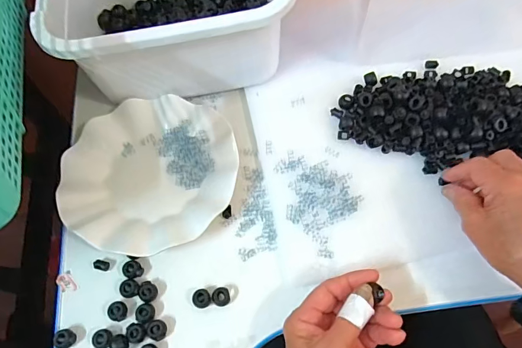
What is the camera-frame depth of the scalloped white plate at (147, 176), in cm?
41.4
